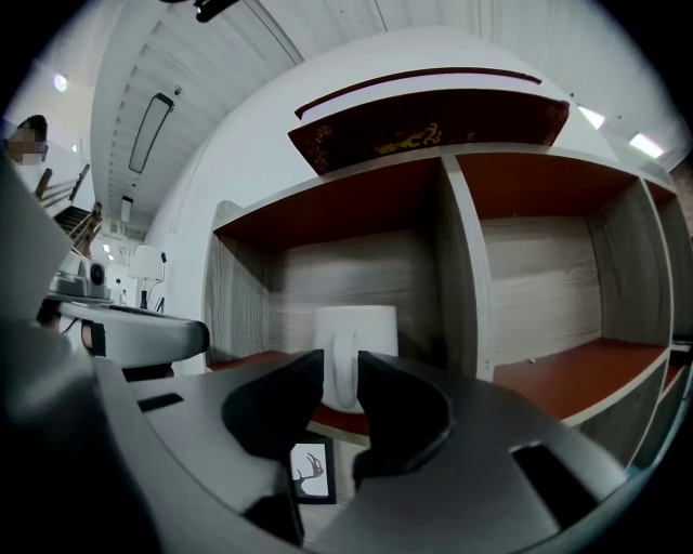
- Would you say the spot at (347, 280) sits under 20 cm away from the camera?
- No
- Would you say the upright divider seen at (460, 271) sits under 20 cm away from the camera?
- Yes
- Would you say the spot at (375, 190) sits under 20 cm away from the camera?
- Yes
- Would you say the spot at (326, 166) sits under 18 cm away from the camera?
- Yes
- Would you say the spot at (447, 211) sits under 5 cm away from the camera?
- No
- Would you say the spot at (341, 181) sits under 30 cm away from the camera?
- Yes
